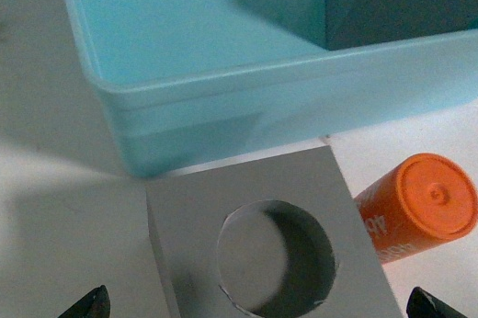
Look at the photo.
Suppose a straight sweep across the picture passes the square-recessed gray cube at (331,307) and then the small orange cylinder at (421,206). Does it end on the left or right side?
right
If a visual-servo error is the square-recessed gray cube at (331,307)'s pixel position minus the small orange cylinder at (421,206)'s, does the x part of that error point left or right?
left
A scanner reads this picture one horizontal line at a time, beginning with the bottom line. Which of the small orange cylinder at (421,206) or the square-recessed gray cube at (331,307) does it reach first?
the square-recessed gray cube
